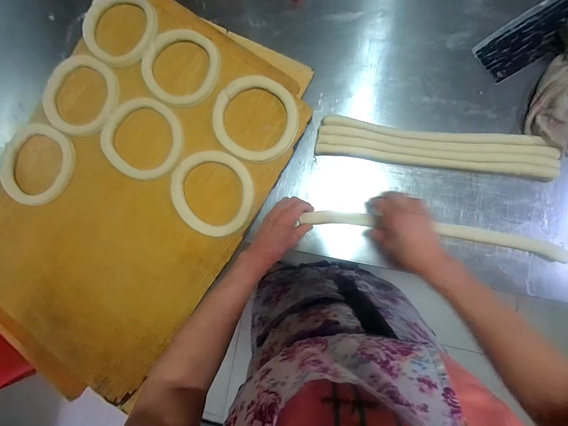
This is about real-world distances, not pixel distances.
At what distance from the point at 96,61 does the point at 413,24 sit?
2.147ft

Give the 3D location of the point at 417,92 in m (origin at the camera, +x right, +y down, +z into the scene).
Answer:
(0.253, -0.228, 0.507)

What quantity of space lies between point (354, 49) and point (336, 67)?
51 millimetres

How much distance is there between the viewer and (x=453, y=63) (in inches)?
19.73

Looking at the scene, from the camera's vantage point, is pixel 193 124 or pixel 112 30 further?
pixel 112 30

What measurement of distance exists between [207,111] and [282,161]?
194 mm

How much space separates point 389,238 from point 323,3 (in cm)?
49.8

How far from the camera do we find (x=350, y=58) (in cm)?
53.1

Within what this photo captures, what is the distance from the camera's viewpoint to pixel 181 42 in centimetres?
55.0

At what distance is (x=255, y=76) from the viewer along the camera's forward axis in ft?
1.703

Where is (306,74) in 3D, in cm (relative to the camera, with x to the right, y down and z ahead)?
(4.6, -27.5, 53.4)

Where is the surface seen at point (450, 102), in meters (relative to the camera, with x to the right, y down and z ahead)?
(0.309, -0.204, 0.497)

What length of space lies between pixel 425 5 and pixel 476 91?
20.3 cm

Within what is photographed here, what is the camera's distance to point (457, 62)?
0.501 metres

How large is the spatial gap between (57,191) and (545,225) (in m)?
0.979

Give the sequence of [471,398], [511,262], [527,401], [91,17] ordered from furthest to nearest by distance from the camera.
[91,17]
[511,262]
[527,401]
[471,398]

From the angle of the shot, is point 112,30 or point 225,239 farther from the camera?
point 112,30

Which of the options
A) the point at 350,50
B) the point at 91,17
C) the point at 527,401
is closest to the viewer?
the point at 527,401

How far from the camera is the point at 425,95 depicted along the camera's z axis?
0.505m

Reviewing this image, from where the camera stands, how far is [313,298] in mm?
469

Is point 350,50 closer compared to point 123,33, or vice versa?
point 350,50

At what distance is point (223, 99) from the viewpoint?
53.0 cm

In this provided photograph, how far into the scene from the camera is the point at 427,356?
25.3cm
